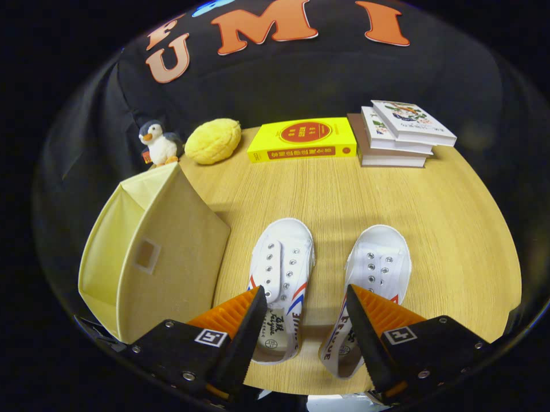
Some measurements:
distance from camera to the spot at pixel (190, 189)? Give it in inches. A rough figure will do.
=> 10
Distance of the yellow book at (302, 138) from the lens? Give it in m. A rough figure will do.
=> 0.43
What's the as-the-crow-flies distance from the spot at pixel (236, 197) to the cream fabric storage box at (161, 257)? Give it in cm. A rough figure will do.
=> 24
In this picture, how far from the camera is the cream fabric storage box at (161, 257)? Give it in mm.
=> 179
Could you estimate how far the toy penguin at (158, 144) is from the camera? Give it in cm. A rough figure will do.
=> 55
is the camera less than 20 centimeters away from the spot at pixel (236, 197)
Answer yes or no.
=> no
